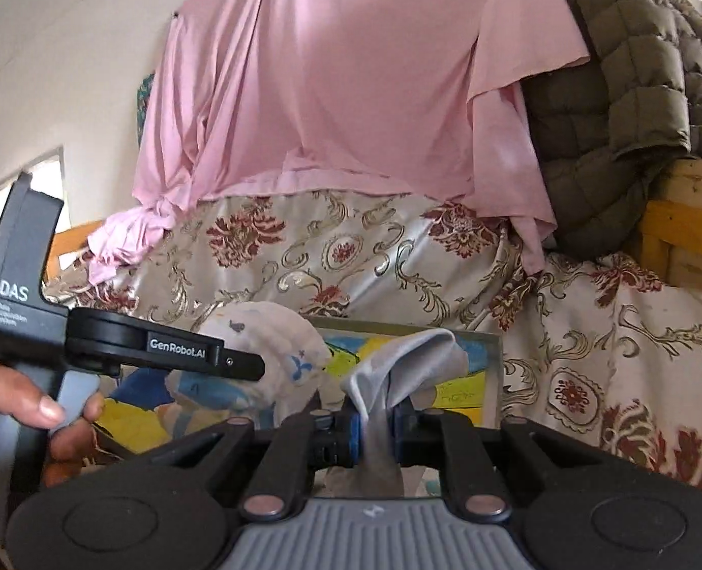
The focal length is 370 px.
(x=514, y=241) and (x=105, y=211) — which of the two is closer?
(x=514, y=241)

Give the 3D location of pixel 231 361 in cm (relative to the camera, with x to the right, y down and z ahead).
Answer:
(-7.2, 4.5, 21.3)

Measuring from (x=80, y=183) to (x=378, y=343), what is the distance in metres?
1.477

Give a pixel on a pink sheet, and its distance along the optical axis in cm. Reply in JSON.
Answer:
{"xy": [350, 93], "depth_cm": 88.7}

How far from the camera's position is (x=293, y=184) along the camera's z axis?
71.4 centimetres

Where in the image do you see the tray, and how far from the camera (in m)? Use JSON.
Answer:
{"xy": [494, 373], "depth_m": 0.342}

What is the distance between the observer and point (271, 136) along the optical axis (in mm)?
934

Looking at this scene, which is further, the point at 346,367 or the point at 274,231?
the point at 274,231

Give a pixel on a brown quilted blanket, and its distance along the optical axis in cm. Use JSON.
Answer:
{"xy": [639, 84], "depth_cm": 35.1}

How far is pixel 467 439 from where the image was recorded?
0.077 m

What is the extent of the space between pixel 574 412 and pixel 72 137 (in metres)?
1.800

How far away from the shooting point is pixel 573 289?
0.457 meters

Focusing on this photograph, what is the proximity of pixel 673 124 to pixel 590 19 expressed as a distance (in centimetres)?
27.0

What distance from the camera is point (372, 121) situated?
34.99 inches

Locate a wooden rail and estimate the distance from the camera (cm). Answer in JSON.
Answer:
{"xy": [66, 251], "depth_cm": 67.5}

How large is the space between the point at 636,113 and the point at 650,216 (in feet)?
0.532

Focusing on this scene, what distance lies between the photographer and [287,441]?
7.8 cm

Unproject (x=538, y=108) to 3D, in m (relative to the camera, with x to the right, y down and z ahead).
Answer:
(0.333, -0.326, 0.569)

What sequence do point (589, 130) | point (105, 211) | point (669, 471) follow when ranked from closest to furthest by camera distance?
point (669, 471) → point (589, 130) → point (105, 211)

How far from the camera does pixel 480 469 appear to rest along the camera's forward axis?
0.063 metres

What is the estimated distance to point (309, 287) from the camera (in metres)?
0.527

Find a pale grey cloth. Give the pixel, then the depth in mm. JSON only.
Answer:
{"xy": [410, 363], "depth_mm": 127}
